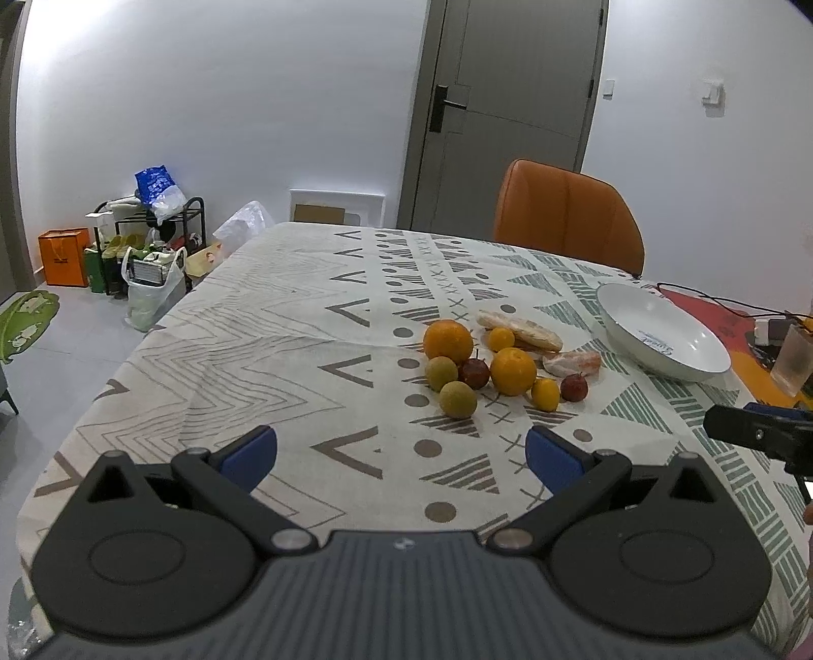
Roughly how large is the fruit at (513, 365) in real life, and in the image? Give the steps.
Real size ≈ 3.7 cm
Edge pixels: (513, 348), (513, 395)
Size in the image = 395 - 348 = 47 px
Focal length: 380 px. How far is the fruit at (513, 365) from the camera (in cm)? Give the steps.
Depth = focal length × real size / size in the image = 380 × 3.7 / 47 = 29.9 cm
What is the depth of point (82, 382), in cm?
110.4
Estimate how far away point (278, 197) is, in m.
1.670
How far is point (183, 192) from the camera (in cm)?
158.9
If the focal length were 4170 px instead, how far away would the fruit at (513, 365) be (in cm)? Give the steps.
Depth = focal length × real size / size in the image = 4170 × 3.7 / 47 = 328.3 cm
